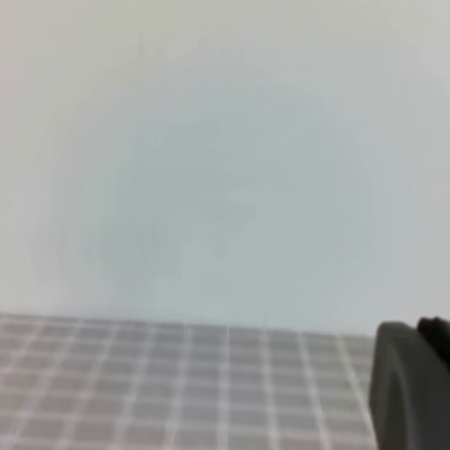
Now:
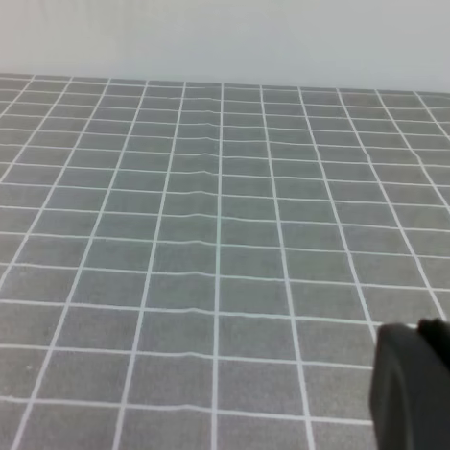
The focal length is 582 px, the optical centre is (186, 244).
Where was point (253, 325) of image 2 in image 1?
out of view
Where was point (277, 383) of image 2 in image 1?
out of view
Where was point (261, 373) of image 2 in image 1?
out of view
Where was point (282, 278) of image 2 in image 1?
out of view
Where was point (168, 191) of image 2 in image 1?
out of view
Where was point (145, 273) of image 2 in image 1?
out of view
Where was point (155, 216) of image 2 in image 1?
out of view
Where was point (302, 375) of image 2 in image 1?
out of view
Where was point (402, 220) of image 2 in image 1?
out of view
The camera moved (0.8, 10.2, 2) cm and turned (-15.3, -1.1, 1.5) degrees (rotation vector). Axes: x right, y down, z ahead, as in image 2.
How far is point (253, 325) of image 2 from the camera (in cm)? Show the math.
In image 1: out of view, so can't triangulate
Depth ≈ 32.8 cm
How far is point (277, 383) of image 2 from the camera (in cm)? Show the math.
In image 1: out of view, so can't triangulate
Depth ≈ 29.3 cm
